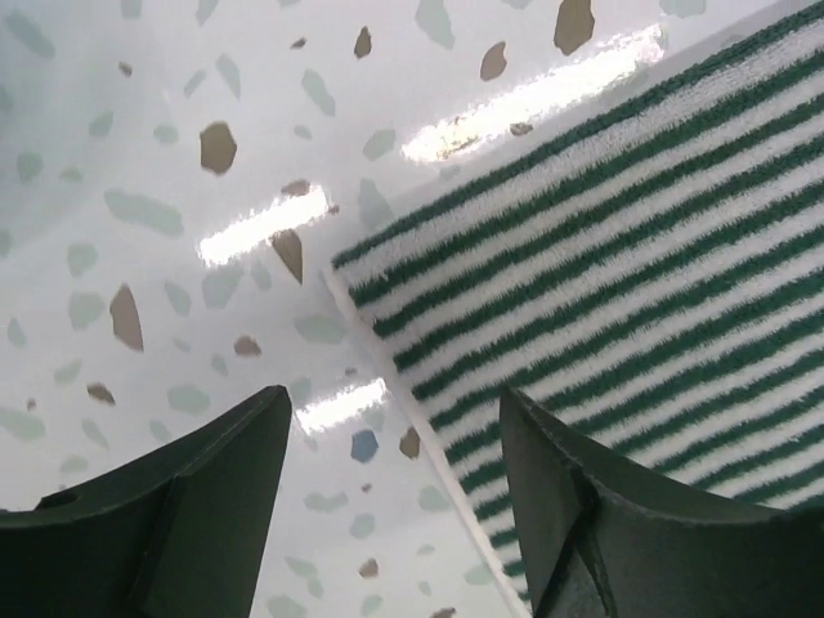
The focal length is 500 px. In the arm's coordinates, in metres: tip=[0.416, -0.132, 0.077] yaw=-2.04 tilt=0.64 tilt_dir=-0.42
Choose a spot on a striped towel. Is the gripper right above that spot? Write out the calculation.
Striped towel: at (627, 276)
Spot straight below the gripper: (403, 341)
Offset right in the picture ≈ 0.091 m
Offset up in the picture ≈ 0.028 m
Picture right, in the arm's axes = (cos(yaw), sin(yaw)) = (cos(-2.04), sin(-2.04)) = (-0.452, -0.892)
Picture up, in the arm's axes = (-sin(yaw), cos(yaw)) = (0.892, -0.452)
Move = offset right * picture right + offset up * picture up = 0.091 * (-0.452, -0.892) + 0.028 * (0.892, -0.452) = (-0.016, -0.094) m
Target = tip + move = (0.416, -0.132) + (-0.016, -0.094) = (0.400, -0.226) m
Distance to move = sqrt((-0.016)^2 + (-0.094)^2) = 0.095 m
Lined up (within 0.02 m)? 0.095 >= 0.02, so no
